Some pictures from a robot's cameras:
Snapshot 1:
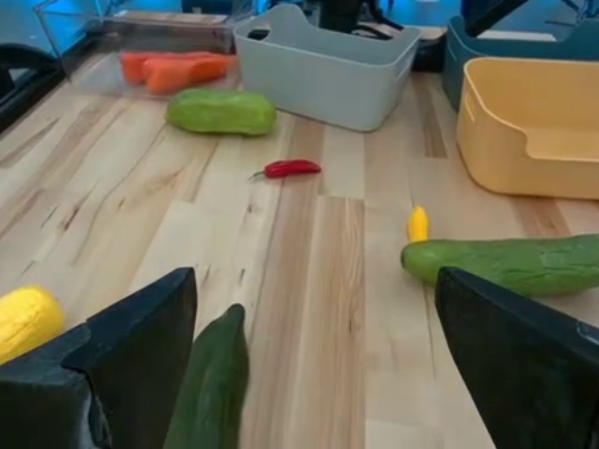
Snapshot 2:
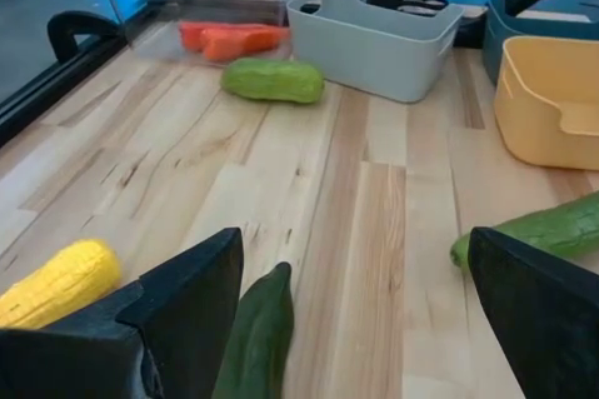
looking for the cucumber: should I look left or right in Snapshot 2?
Right

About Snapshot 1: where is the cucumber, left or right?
Right

